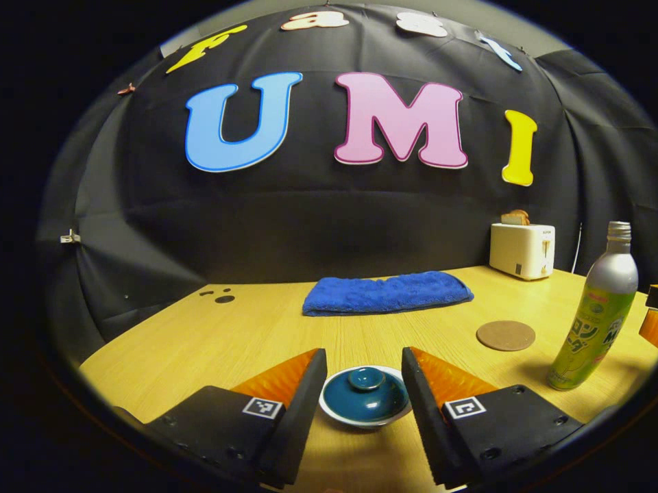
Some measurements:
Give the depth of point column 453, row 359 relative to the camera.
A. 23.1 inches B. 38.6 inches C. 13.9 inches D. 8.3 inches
D

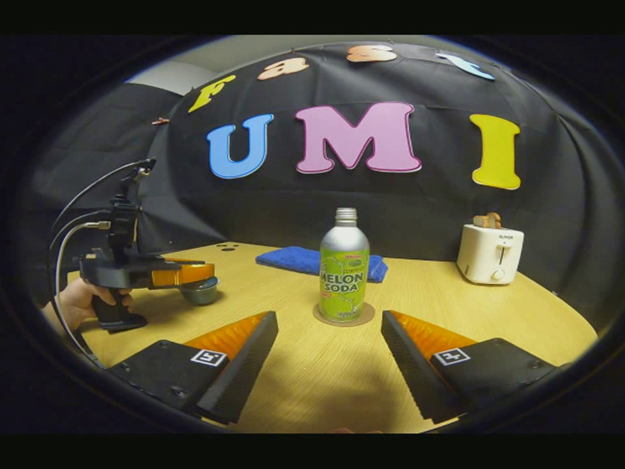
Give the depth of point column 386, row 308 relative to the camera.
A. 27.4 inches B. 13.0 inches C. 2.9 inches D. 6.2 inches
B

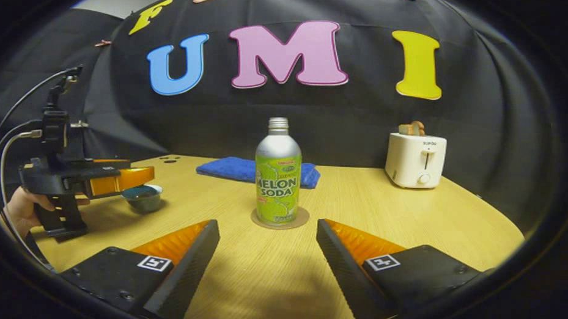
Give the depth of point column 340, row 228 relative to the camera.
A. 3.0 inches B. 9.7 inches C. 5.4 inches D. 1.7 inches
C

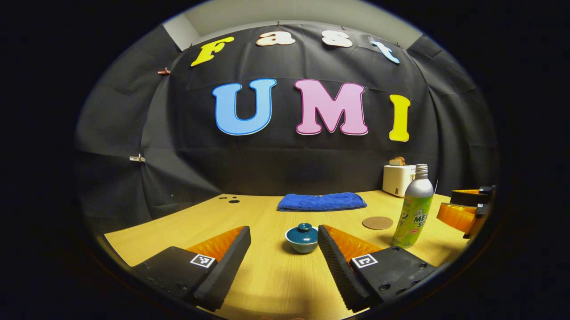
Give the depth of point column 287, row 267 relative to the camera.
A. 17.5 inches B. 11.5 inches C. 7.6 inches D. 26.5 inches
C

